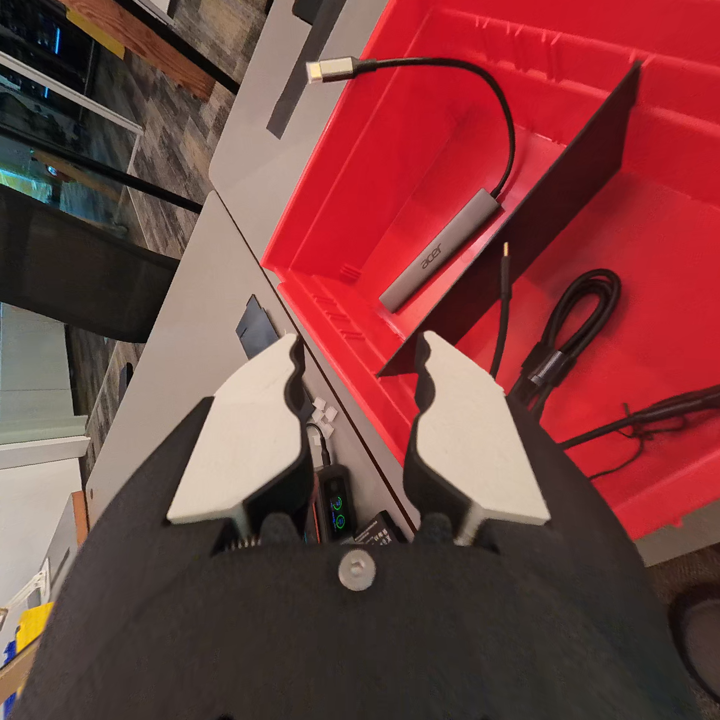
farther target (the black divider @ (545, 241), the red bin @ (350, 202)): red bin
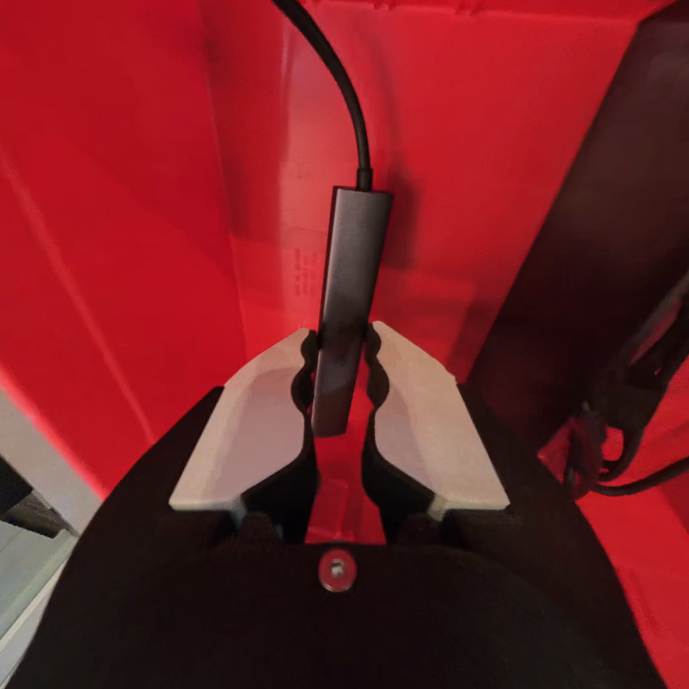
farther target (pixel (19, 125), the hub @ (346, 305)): hub @ (346, 305)
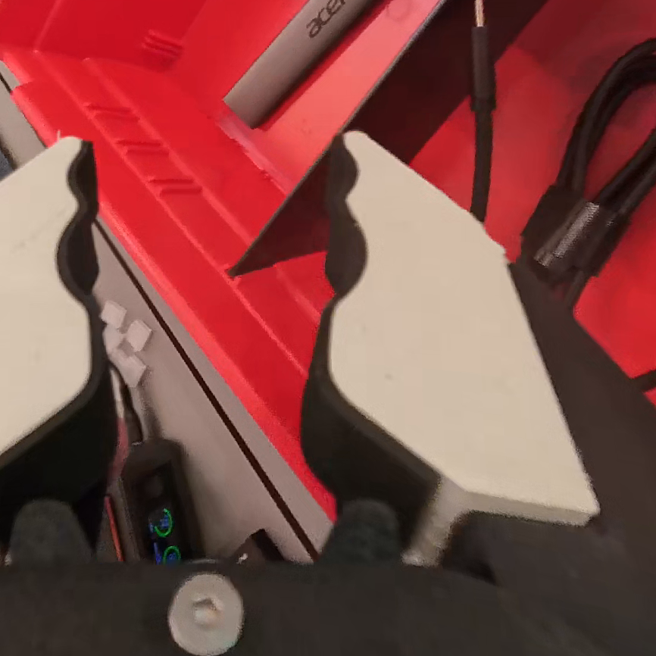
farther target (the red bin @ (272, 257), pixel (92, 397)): red bin @ (272, 257)
